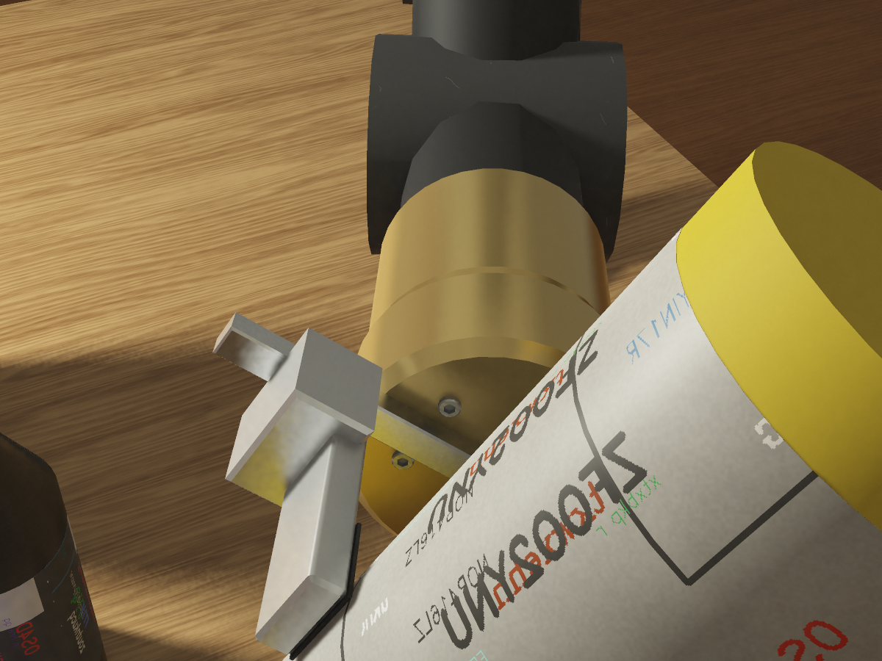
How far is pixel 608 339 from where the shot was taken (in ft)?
0.559

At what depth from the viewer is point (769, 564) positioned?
0.149 metres

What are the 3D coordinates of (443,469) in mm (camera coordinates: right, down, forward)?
(1, 30, 268)

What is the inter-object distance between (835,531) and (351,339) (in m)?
0.530

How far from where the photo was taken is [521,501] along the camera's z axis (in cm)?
17.3

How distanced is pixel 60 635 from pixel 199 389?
0.194 m

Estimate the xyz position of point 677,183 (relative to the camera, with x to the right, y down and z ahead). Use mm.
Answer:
(148, -92, 780)

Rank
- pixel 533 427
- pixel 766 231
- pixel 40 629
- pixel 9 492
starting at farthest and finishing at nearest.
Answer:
pixel 40 629 > pixel 9 492 > pixel 533 427 > pixel 766 231

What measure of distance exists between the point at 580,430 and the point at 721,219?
0.033 m

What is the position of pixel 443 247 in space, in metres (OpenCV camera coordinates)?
(0.001, -0.020, 0.297)

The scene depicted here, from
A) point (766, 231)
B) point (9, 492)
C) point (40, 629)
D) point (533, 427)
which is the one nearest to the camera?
point (766, 231)

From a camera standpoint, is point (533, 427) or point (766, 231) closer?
point (766, 231)

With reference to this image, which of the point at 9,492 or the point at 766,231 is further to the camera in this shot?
the point at 9,492

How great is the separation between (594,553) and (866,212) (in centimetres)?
6.4

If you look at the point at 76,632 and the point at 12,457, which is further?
the point at 76,632

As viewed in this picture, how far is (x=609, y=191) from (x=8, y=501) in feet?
0.735

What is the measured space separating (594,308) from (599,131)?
9.3cm

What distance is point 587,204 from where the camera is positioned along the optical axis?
0.373 m

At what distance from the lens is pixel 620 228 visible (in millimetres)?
745

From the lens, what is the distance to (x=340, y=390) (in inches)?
9.38

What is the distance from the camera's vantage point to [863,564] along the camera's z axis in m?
0.145

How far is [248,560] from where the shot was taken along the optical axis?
555 millimetres

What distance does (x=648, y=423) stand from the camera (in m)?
0.157
